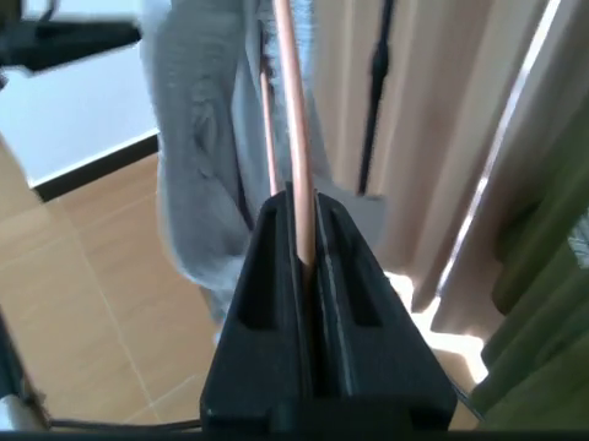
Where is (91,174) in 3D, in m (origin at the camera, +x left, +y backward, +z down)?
(0.958, -1.808, -0.217)

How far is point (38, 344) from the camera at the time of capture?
1281mm

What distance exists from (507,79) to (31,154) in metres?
1.814

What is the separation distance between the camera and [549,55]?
0.581 m

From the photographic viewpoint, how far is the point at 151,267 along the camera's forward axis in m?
1.451

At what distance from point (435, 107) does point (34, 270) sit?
1.532m

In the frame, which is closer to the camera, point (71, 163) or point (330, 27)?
point (330, 27)

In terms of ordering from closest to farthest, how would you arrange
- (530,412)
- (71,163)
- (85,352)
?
(530,412) → (85,352) → (71,163)

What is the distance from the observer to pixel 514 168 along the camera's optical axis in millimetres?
702

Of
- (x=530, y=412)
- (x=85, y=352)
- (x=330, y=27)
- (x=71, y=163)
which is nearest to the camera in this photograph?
(x=530, y=412)

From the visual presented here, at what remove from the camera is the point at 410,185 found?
97.1cm

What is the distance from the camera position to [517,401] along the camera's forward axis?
1.487ft

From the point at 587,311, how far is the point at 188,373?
3.451 feet

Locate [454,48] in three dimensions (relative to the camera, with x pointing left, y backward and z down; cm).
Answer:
(-26.4, -66.8, -28.6)

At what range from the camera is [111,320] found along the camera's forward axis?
1.322m

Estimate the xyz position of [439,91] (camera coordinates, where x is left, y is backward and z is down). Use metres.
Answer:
(-0.267, -0.746, -0.240)

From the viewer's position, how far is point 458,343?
1.096 m

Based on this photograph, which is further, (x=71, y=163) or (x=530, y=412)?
(x=71, y=163)

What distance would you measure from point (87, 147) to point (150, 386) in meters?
1.183

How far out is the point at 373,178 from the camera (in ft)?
3.550

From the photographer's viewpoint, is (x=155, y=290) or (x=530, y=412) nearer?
(x=530, y=412)

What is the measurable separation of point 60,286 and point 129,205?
0.427m

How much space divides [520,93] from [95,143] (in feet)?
5.741
